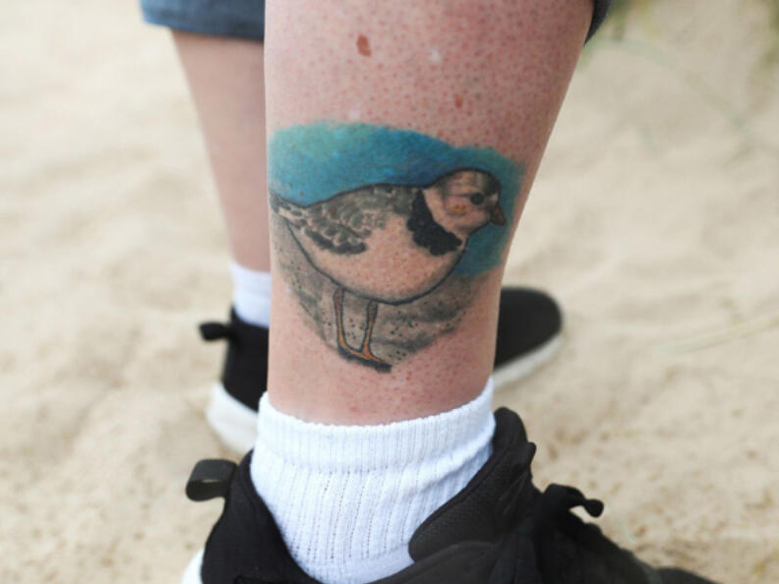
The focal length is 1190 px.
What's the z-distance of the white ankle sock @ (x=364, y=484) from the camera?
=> 0.483 metres.
